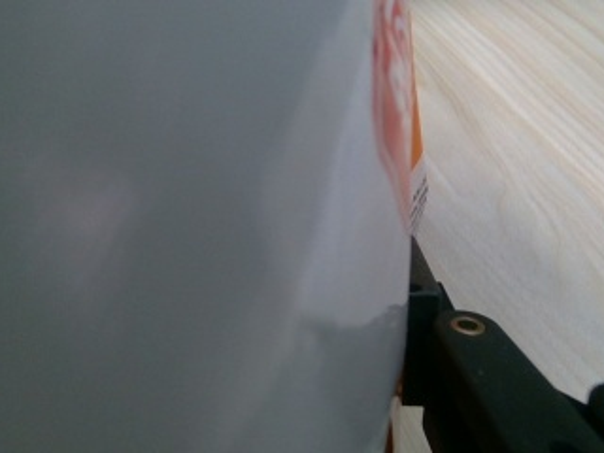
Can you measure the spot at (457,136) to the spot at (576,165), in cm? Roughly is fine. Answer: approximately 6 cm
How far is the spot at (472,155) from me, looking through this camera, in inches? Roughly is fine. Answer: approximately 9 in
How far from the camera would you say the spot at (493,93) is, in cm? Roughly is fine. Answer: approximately 24 cm
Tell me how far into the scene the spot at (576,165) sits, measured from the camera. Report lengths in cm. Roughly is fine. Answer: approximately 21 cm
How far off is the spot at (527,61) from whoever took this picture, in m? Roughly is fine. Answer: approximately 0.25 m
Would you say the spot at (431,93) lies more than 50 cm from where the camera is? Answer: nope
